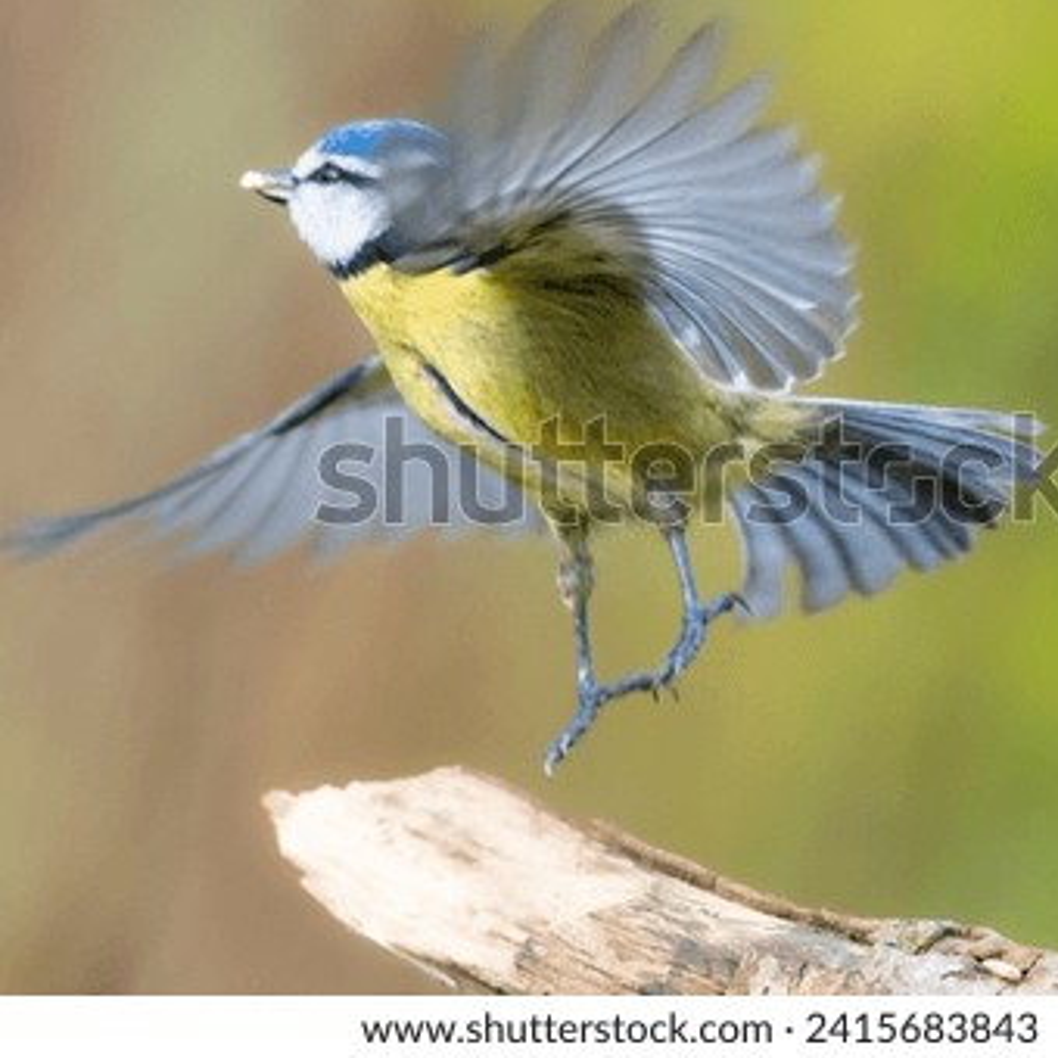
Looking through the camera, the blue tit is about 18.8 inches away.
